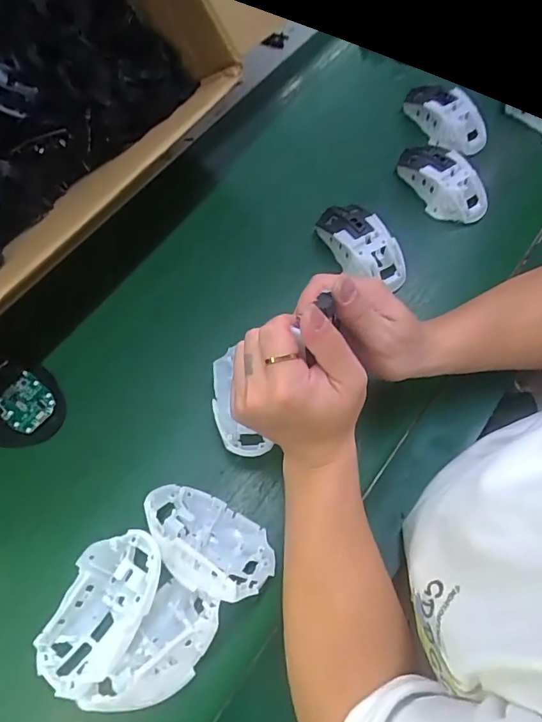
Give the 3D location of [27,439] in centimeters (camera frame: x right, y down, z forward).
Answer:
(-22.1, 7.2, 44.9)

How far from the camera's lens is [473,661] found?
246mm

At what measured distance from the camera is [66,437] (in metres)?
0.449

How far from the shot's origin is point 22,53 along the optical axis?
0.467 meters

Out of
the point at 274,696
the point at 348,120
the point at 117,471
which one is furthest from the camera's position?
the point at 348,120

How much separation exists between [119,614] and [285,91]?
2.073 ft

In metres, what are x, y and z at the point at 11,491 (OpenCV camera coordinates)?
(-0.228, 0.115, 0.433)

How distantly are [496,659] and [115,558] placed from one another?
28.6 cm

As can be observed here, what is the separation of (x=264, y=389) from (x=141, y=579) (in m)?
0.188

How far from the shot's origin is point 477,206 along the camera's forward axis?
54.5cm

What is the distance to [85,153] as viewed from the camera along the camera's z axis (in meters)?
0.499

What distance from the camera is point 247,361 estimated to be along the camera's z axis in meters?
0.341

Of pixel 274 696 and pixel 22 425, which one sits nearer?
pixel 274 696

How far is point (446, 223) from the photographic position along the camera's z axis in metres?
0.548

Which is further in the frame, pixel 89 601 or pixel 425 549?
pixel 89 601

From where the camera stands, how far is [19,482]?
434 millimetres

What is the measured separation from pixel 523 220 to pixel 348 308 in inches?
12.96

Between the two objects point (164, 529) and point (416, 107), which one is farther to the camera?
point (416, 107)

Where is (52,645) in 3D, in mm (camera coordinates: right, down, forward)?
(-163, 212, 369)

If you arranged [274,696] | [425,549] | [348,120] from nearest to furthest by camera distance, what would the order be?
1. [425,549]
2. [274,696]
3. [348,120]

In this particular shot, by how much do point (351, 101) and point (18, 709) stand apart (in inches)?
28.80

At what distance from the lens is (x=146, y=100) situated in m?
0.522

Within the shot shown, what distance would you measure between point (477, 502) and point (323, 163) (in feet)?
1.561
